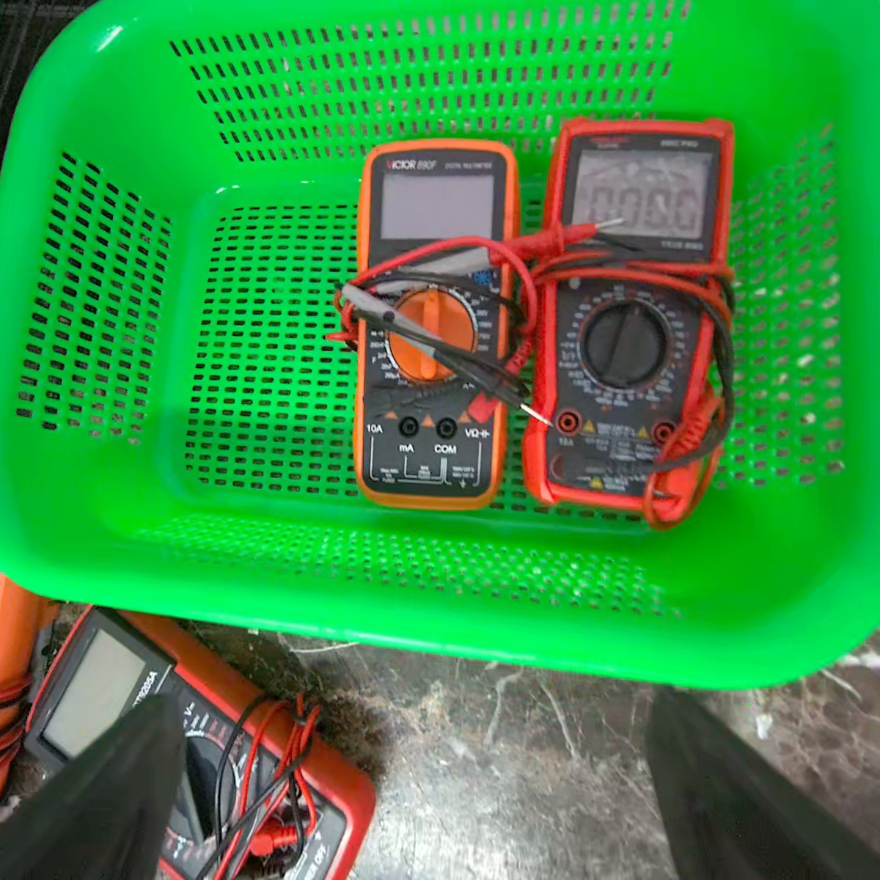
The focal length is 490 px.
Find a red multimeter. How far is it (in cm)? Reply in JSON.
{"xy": [628, 321], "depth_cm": 21.4}
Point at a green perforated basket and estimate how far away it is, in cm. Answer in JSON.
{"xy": [437, 633], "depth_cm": 17.5}
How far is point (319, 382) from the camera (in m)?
0.29
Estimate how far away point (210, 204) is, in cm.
31.5
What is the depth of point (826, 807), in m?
0.23
